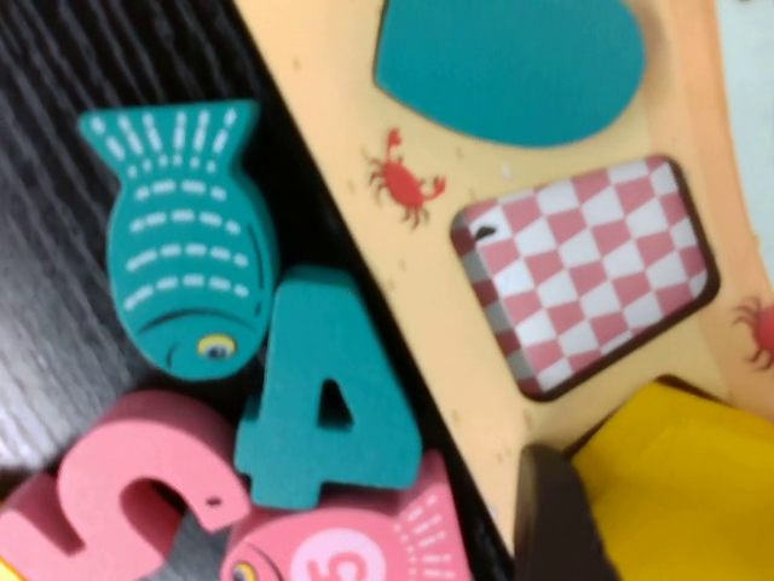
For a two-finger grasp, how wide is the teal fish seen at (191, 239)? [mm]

22 mm.

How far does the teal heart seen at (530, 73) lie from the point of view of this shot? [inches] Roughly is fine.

4 in.

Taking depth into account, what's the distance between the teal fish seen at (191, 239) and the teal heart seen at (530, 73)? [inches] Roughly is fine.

2 in.

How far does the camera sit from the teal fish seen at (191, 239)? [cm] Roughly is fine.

10 cm.

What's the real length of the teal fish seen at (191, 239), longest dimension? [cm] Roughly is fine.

4 cm.

